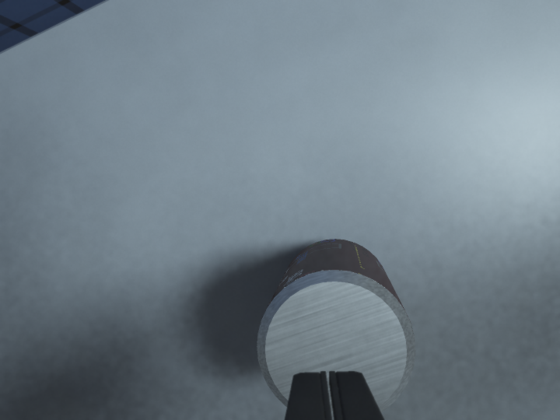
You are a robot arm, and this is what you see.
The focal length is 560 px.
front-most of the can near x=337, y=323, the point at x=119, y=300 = The can near x=337, y=323
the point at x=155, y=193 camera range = 35.8 cm
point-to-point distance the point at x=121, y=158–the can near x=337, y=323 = 19.7 cm
